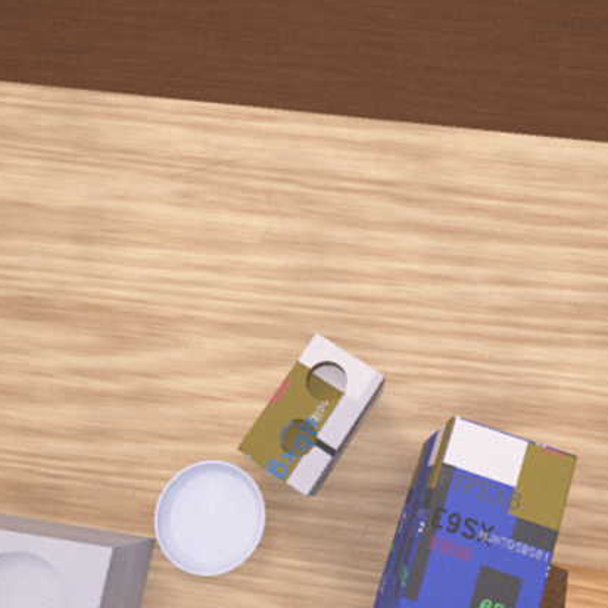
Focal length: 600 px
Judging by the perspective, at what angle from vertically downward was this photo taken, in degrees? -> 19°
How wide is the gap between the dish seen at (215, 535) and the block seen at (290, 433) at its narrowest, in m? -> 0.010 meters
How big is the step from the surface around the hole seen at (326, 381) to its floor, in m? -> 0.011 meters
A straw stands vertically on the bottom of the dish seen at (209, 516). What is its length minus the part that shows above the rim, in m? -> 0.008 meters
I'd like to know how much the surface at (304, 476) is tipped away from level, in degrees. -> 0°
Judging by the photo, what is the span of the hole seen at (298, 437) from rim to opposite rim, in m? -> 0.019 meters
